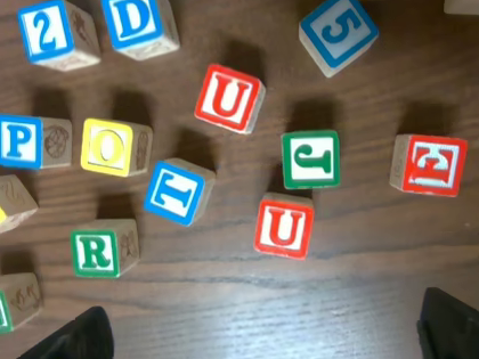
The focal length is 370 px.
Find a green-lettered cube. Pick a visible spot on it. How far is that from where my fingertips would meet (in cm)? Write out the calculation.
Where the fingertips would meet: pixel (253, 331), depth: about 9.5 cm
Green-lettered cube: pixel (311, 172), depth: about 20.1 cm
Ahead = object depth - fingertip depth = 20.1 - 9.5 = 10.6 cm
Right of the fingertips: about 3.2 cm
Down from the fingertips: about -4.7 cm
Total distance = sqrt(ahead^2 + right^2 + down^2) = sqrt(10.6^2 + 3.2^2 + (-4.7)^2) = 12.0 cm
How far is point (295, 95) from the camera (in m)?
0.226
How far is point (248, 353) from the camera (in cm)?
25.6
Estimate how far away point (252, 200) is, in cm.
23.9
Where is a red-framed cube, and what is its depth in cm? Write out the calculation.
Position in the image: (233, 90)
Opposite edges: (202, 90), (259, 109)
Size in pixels = sqrt((259 - 202)^2 + (109 - 90)^2) = 60 px
Real size: about 3.3 cm
Depth = focal length * real size / size in pixels = 370 * 3.3 / 60 = 20.4 cm
